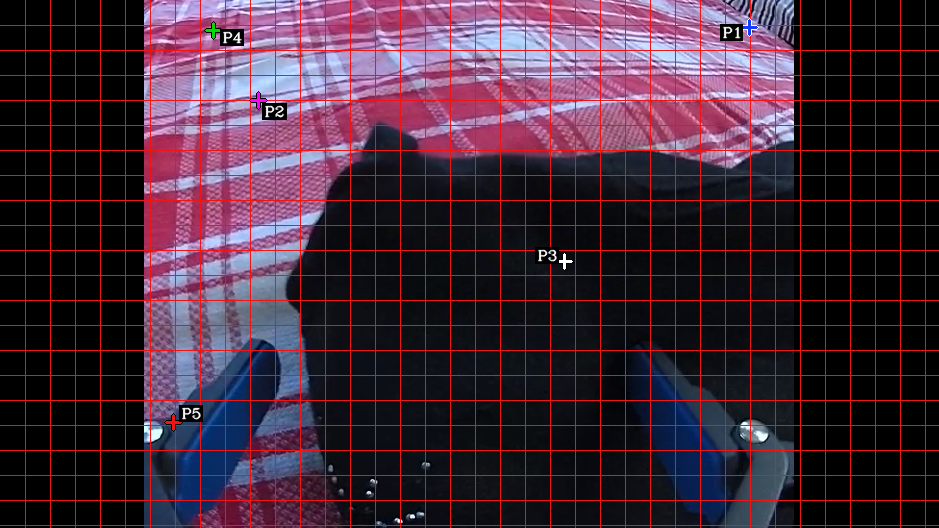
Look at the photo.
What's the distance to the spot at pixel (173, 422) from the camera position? 6.7 cm.
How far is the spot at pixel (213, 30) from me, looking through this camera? 23.5 cm.
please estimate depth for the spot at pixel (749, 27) 51.2 cm.
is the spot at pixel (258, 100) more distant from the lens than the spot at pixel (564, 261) Yes.
